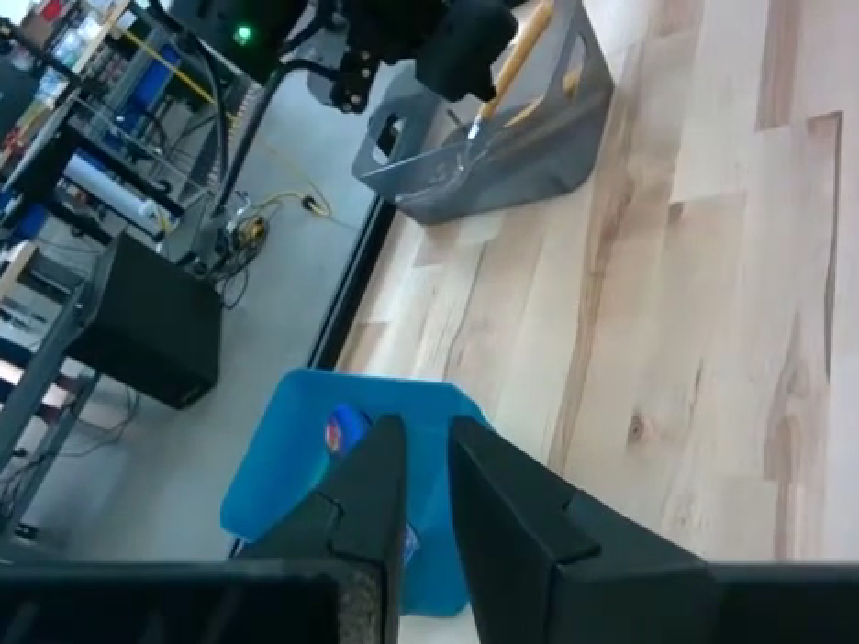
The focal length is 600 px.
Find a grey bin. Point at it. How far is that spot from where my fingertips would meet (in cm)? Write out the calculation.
Where the fingertips would meet: pixel (427, 439), depth ~ 11.0 cm
Grey bin: pixel (446, 177), depth ~ 48.1 cm
Forward = object depth - fingertip depth = 48.1 - 11.0 = 37.1 cm
Right of the fingertips ~ 5.0 cm
Down from the fingertips ~ -14.7 cm
Distance = sqrt(forward**2 + right**2 + down**2) = sqrt(37.1**2 + 5.0**2 + (-14.7)**2) = 40.2 cm
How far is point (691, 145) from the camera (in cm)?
39.1
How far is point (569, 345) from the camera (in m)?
0.377
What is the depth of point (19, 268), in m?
2.432
